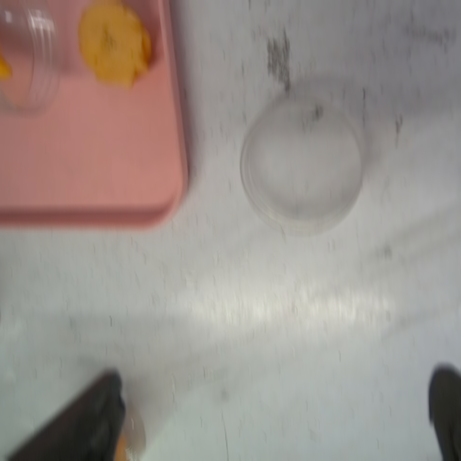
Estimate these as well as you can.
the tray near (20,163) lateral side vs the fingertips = Left
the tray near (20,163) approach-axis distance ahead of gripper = 15.5 centimeters
